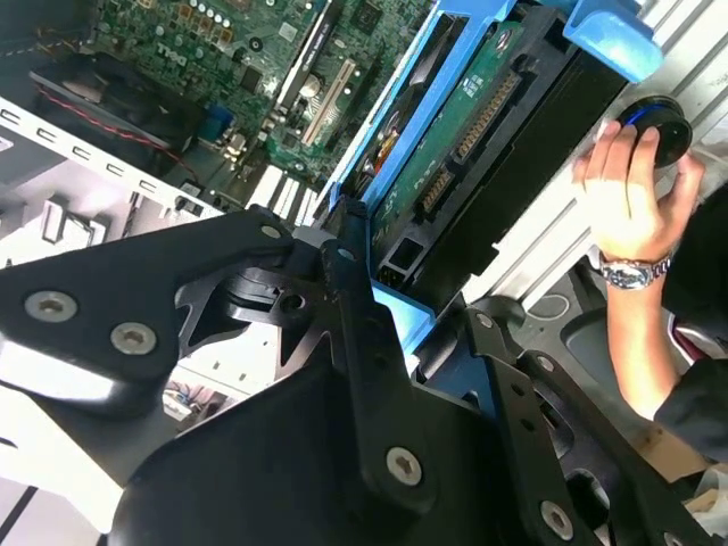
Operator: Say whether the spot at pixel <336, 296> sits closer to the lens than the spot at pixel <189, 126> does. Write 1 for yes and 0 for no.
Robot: 1
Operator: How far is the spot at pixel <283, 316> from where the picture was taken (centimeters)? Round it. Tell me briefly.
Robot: It's roughly 11 cm from the lens.
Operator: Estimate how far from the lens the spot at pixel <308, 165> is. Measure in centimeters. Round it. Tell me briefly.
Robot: I'd estimate 45 cm.
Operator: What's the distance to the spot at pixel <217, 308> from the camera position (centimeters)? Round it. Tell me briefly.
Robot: 10 cm from the camera.
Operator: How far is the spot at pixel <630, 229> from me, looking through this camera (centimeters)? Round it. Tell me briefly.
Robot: Roughly 43 cm from the viewpoint.
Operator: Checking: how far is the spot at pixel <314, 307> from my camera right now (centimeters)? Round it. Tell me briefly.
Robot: Looks like 11 cm.
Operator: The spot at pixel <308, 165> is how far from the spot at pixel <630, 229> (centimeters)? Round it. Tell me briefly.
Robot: Looks like 32 cm.
